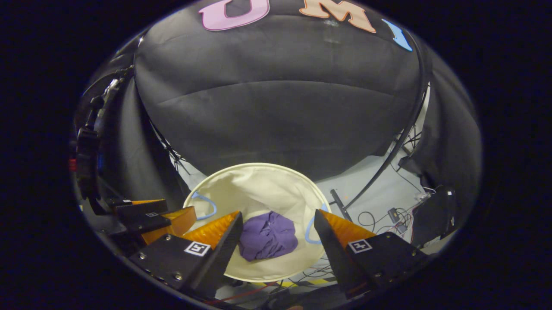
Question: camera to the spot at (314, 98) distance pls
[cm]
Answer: 44.8 cm

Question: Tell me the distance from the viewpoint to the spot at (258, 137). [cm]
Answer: 55.7 cm

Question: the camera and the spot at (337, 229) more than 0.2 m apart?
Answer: No

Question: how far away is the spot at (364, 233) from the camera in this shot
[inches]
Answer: 3.2 in

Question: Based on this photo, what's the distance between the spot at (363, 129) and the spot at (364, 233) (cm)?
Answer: 60.9 cm

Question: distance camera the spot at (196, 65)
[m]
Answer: 0.319 m

